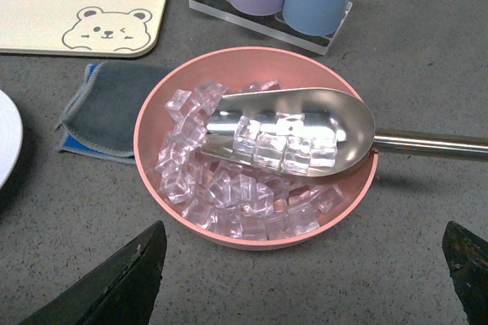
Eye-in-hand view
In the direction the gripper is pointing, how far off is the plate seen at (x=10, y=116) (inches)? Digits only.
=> 9.1
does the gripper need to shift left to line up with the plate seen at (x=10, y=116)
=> Yes.
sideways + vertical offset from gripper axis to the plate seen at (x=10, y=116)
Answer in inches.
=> left by 10.6, down by 2.6
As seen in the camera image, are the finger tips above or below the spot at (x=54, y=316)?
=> Above.
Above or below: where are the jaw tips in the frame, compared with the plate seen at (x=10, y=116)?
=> Below.
